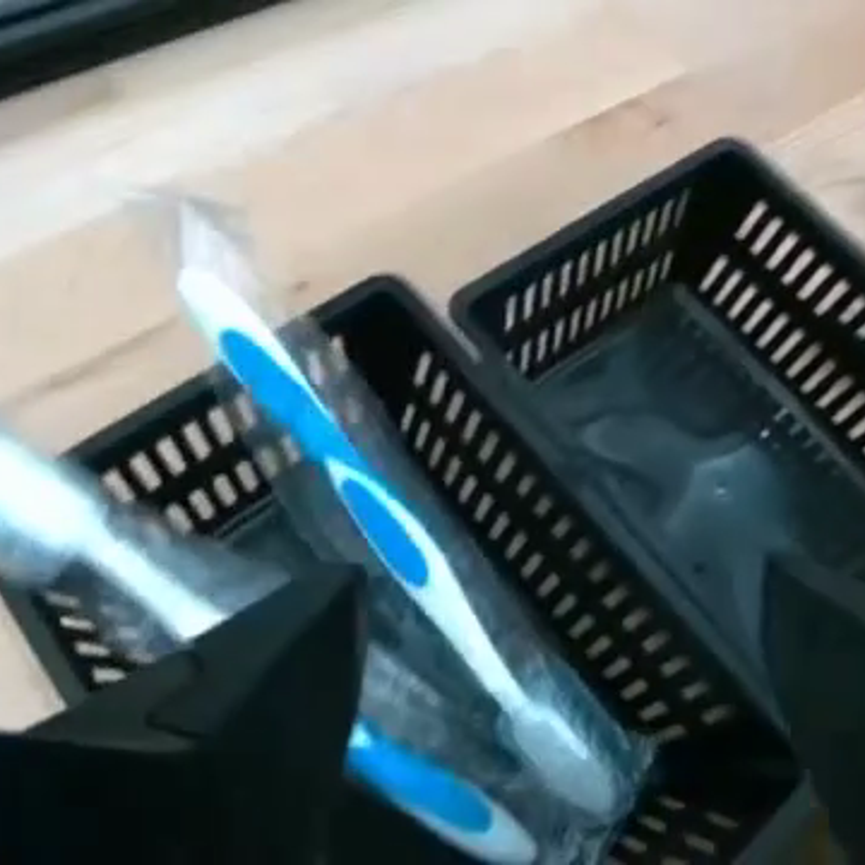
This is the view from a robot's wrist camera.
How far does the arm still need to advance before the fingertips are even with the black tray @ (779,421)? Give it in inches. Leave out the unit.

5.7

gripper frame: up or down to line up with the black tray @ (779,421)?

down

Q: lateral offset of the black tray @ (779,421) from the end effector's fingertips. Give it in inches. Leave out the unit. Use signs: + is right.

3.3

